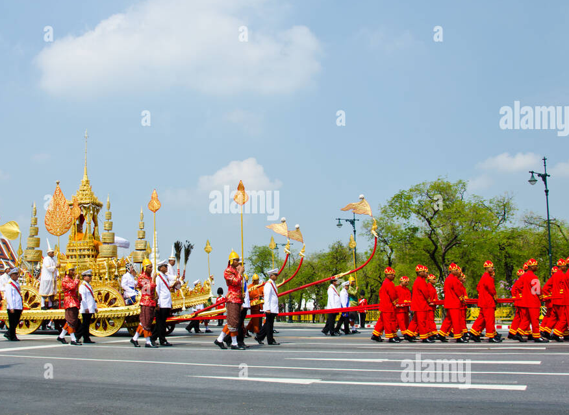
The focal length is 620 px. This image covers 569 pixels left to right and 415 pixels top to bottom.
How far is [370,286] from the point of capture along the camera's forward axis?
59.8 meters

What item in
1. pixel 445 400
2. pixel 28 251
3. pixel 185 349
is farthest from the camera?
pixel 28 251

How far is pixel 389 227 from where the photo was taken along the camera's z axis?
5083 cm

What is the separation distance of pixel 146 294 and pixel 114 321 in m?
3.93

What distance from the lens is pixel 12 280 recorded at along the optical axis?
17.8 meters

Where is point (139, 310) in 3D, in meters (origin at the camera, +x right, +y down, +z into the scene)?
(-4.07, 2.89, 16.97)

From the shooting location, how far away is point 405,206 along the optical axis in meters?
49.9

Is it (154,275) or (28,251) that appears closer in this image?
(154,275)

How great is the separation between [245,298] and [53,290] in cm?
819

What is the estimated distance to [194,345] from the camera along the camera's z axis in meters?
15.7

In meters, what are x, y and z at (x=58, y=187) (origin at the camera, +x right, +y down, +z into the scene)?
(-8.35, -0.76, 22.32)

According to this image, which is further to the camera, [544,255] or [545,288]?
[544,255]

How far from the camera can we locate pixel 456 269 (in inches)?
638

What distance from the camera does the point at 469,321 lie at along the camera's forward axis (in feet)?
108

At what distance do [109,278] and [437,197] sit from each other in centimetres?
3462

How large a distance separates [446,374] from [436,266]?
41.1 meters

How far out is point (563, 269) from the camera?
55.9 feet

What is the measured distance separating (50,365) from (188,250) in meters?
16.3

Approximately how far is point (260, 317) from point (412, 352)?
20.9 ft

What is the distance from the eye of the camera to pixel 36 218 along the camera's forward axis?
2295 centimetres

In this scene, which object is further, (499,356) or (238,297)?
(238,297)

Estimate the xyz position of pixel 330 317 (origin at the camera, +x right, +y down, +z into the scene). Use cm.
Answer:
(166, 397, 2220)

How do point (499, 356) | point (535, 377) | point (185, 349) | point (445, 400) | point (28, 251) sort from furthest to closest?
point (28, 251)
point (185, 349)
point (499, 356)
point (535, 377)
point (445, 400)
